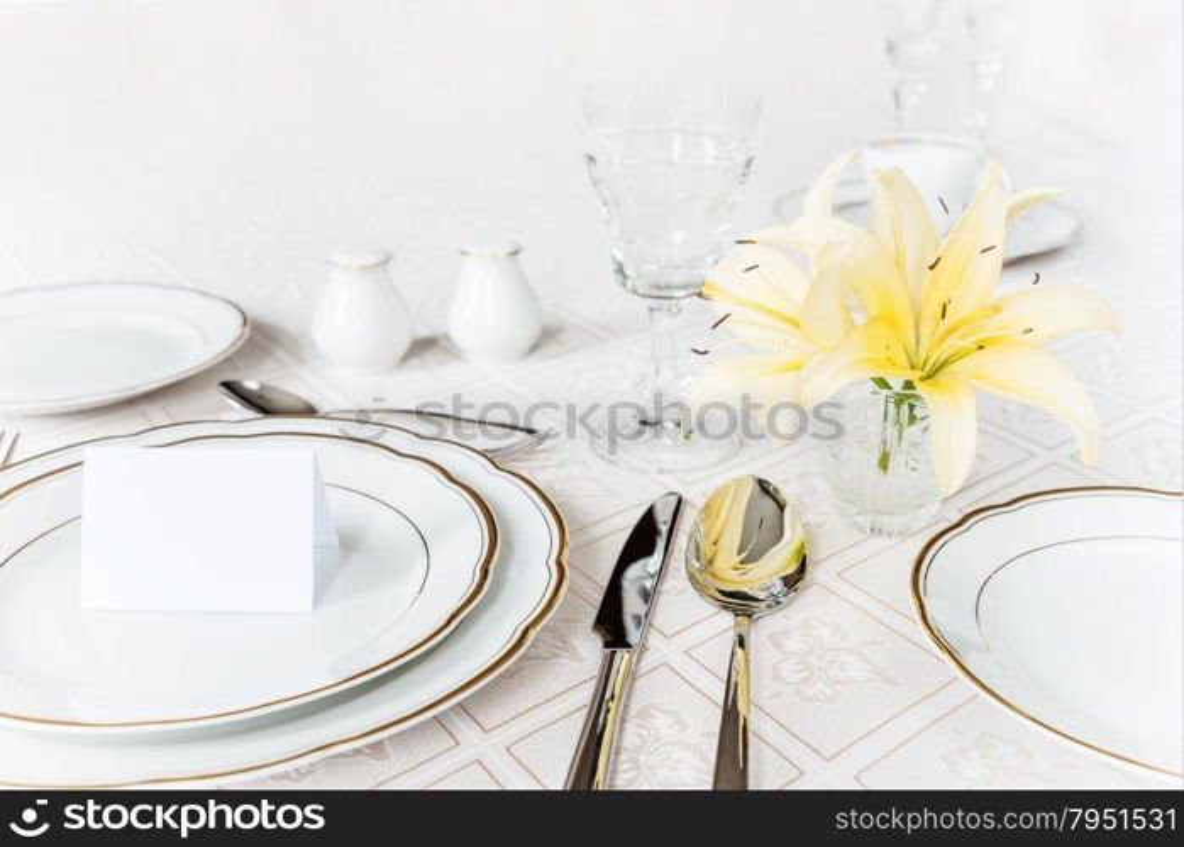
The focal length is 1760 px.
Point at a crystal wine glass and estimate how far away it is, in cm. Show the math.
Location: (666, 236)
Endpoints: (659, 466), (669, 83)
Apparent span = √((669 − 659)² + (466 − 83)²) = 383 px
Actual span ≈ 15.9 cm
Depth = focal length × actual span ÷ apparent span = 1760 × 15.9 ÷ 383 = 73.1 cm
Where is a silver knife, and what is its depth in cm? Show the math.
Location: (624, 634)
Endpoints: (583, 786), (664, 495)
Apparent span = √((664 − 583)² + (786 − 495)²) = 302 px
Actual span ≈ 10.2 cm
Depth = focal length × actual span ÷ apparent span = 1760 × 10.2 ÷ 302 = 59.4 cm
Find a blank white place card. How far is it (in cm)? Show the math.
Location: (204, 529)
Endpoints: (85, 529), (336, 532)
Apparent span = √((336 − 85)² + (532 − 529)²) = 251 px
Actual span ≈ 8.4 cm
Depth = focal length × actual span ÷ apparent span = 1760 × 8.4 ÷ 251 = 58.9 cm
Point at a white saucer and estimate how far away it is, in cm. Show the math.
Location: (1020, 231)
Endpoints: (780, 197), (1074, 234)
Apparent span = √((1074 − 780)² + (234 − 197)²) = 296 px
Actual span ≈ 16.6 cm
Depth = focal length × actual span ÷ apparent span = 1760 × 16.6 ÷ 296 = 98.7 cm
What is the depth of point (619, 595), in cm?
60.9
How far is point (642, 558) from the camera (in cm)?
63.0
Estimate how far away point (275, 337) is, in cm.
85.5
